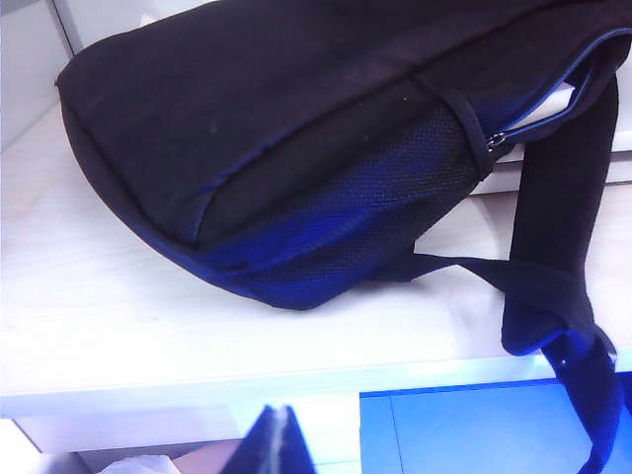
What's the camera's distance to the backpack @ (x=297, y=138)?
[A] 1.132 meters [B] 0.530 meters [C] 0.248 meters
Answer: C
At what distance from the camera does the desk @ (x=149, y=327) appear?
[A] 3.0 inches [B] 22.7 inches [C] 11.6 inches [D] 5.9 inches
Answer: C
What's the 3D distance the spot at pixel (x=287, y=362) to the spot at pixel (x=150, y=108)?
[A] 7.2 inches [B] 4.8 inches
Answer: A
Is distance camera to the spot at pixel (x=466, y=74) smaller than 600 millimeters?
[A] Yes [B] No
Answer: A
